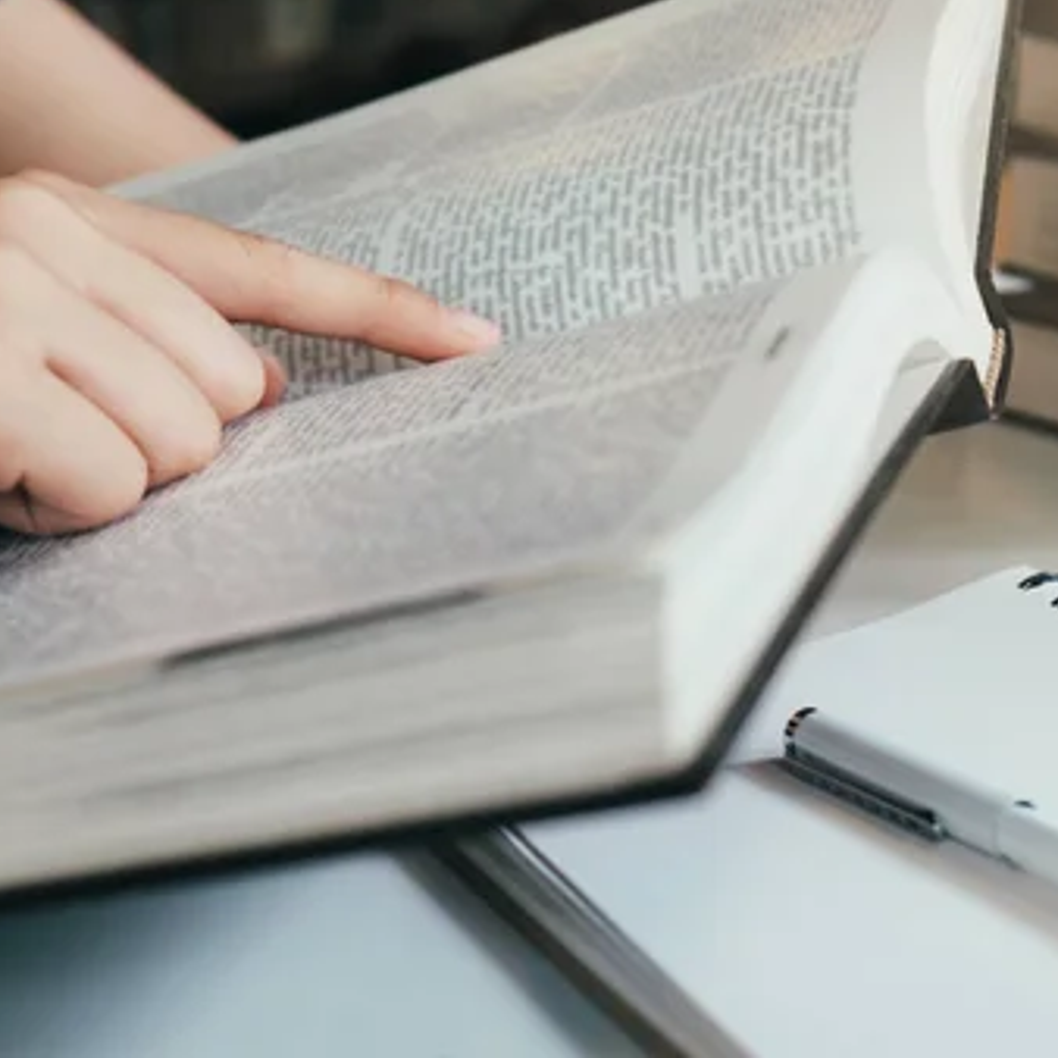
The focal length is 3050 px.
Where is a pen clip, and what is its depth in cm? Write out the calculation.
Pixel: (862, 793)
Endpoints: (784, 755), (946, 837)
Apparent size = √((946 − 784)² + (837 − 755)²) = 182 px
Actual size ≈ 3.2 cm
Depth = focal length × actual size ÷ apparent size = 3050 × 3.2 ÷ 182 = 53.6 cm
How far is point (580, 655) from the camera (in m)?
0.430
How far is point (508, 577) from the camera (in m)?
0.430
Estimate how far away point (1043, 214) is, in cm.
79.0
